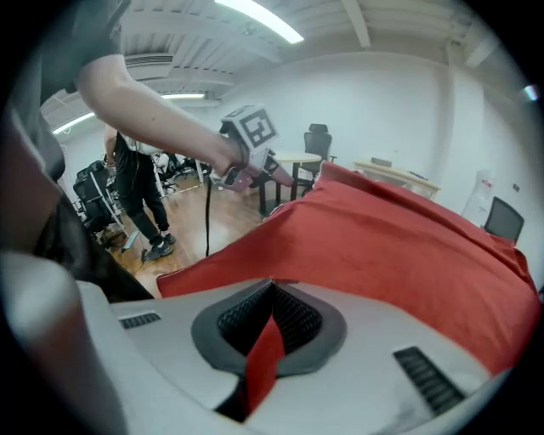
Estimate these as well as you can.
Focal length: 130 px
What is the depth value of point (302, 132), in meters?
2.350
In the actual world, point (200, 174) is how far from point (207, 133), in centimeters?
353.0
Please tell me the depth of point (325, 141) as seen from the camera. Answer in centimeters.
207.1
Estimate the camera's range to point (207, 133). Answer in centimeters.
17.0
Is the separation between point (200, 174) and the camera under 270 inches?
Yes.
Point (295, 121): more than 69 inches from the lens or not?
Yes.
